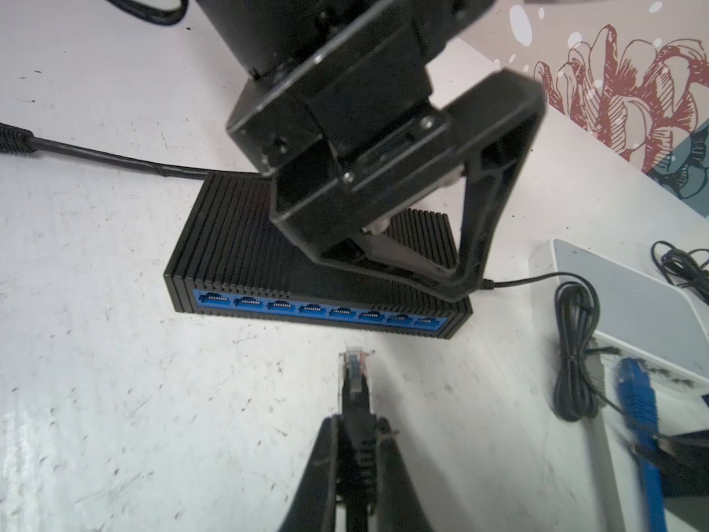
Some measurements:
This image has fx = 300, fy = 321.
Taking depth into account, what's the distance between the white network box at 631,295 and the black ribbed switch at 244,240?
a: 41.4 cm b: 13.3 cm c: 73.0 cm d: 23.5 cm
d: 23.5 cm
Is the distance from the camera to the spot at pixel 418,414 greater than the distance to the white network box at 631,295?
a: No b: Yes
a: No
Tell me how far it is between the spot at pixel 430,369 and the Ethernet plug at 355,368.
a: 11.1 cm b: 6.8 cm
b: 6.8 cm
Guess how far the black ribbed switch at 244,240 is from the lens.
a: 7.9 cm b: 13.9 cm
b: 13.9 cm
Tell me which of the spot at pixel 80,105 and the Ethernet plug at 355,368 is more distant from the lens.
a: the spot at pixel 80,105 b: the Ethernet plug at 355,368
a: the spot at pixel 80,105
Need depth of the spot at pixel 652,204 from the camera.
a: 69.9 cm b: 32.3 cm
b: 32.3 cm
